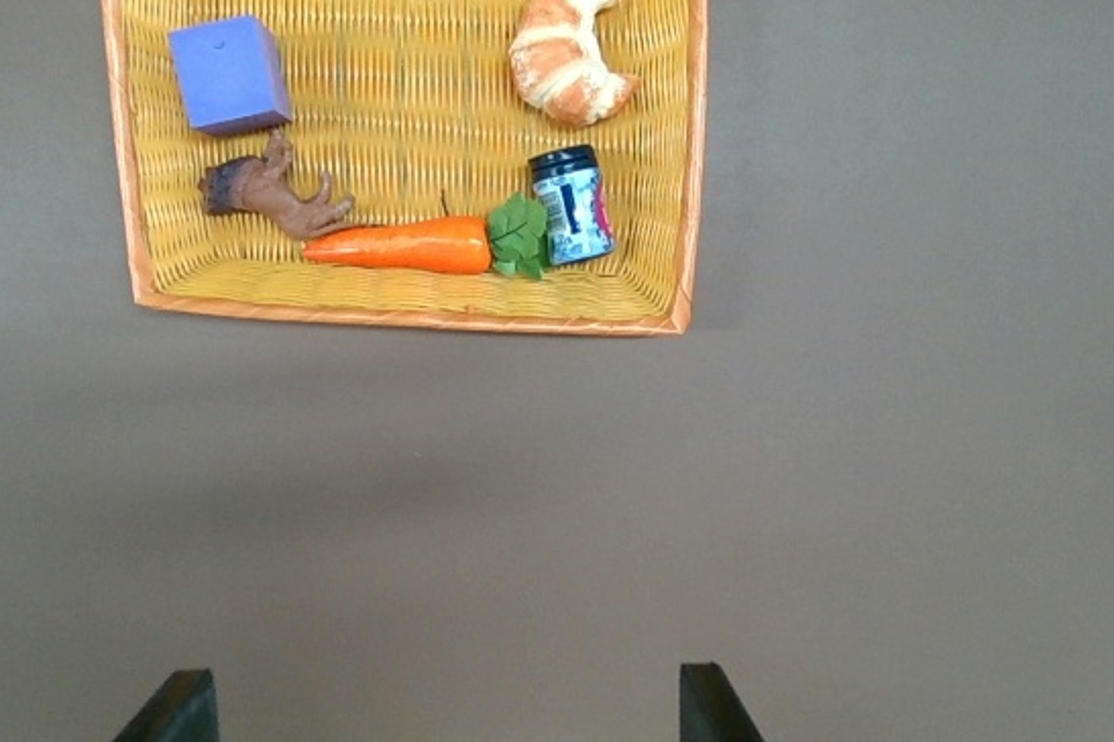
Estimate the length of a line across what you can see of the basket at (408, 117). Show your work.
Real size: about 39.4 cm
Opposite edges: (115, 117), (703, 117)
Size in pixels = 703 - 115 = 588 px
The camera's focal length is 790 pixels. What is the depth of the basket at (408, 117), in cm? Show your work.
Depth = focal length * real size / size in pixels = 790 * 39.4 / 588 = 52.9 cm
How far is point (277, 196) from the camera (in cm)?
57.4
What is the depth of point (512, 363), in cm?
61.8
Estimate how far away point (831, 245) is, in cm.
59.9
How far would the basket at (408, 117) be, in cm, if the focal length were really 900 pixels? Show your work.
Depth = focal length * real size / size in pixels = 900 * 39.4 / 588 = 60.3 cm
